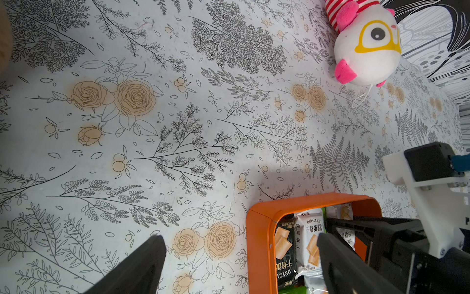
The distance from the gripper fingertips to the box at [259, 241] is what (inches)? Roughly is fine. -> 4 in
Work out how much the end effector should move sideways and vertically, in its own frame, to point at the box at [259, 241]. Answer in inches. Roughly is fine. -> right by 1 in, down by 3 in
